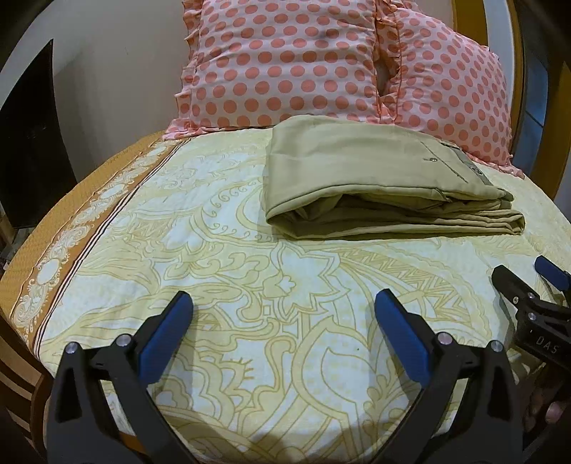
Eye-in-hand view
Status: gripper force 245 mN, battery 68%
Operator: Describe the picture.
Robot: A folded olive-green cloth lies on a bed with a pale patterned sheet and polka-dot pillows, with dark gripper fingers in the foreground.
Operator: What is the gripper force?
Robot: 245 mN
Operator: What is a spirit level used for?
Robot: It is used to check whether a surface is perfectly horizontal or vertical.
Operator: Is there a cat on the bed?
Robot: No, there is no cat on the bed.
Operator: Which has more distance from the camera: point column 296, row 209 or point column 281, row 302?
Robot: point column 296, row 209
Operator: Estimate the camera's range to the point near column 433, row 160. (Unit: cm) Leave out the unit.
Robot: 23.8
